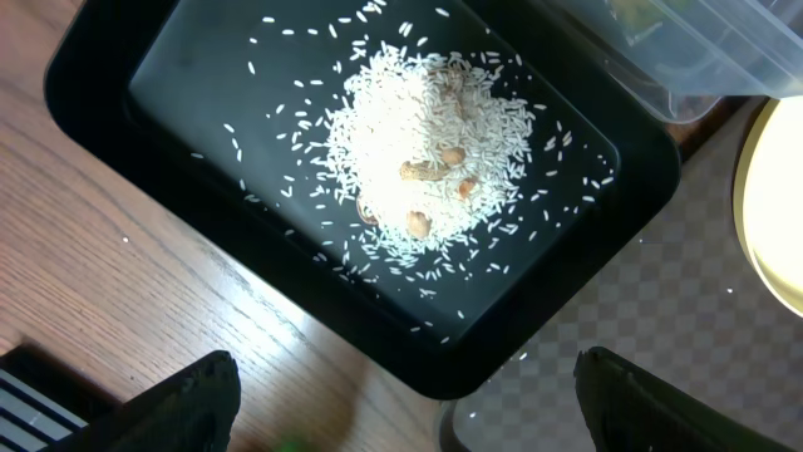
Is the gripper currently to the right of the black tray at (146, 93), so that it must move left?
yep

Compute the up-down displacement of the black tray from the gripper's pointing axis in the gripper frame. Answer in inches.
Shift 1.5 inches up to line up.

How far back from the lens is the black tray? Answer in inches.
Somewhere near 9.0 inches.

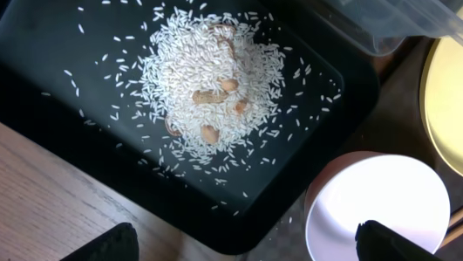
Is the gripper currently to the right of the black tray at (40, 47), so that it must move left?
yep

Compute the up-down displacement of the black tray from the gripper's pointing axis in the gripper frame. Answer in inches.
Shift 1.5 inches up to line up.

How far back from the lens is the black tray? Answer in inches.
Somewhere near 8.5 inches.

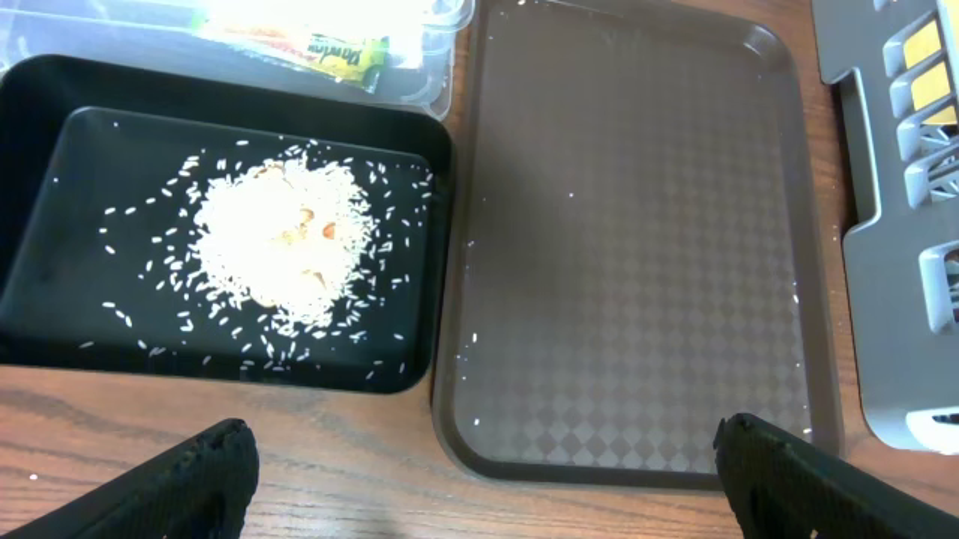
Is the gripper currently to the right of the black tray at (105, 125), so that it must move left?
yep

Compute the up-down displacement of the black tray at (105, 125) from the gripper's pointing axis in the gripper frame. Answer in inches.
Shift 0.7 inches up to line up.

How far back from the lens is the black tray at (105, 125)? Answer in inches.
Somewhere near 12.9 inches.

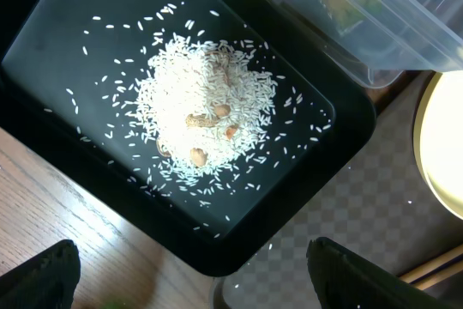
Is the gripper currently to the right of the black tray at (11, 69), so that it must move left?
yep

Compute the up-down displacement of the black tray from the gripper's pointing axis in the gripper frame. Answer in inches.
Shift 1.4 inches up to line up.

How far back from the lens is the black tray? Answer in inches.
Somewhere near 9.1 inches.

